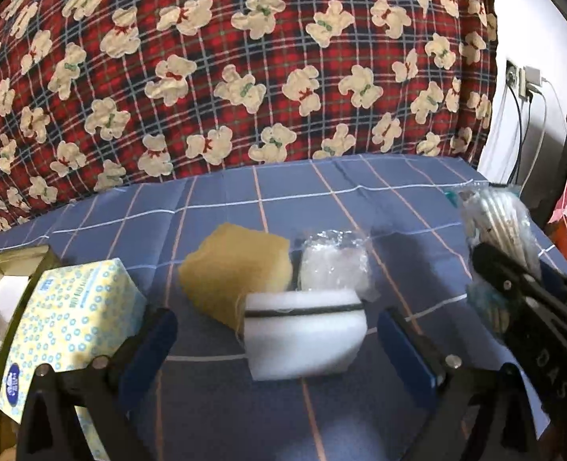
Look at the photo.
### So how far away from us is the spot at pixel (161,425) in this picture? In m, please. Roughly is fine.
Around 0.09 metres.

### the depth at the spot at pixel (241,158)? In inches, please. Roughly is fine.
Around 15 inches.

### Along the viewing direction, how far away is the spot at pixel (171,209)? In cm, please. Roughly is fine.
Around 28 centimetres.

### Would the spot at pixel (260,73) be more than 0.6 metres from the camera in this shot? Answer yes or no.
No.

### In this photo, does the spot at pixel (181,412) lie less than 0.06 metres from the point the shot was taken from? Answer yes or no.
No.

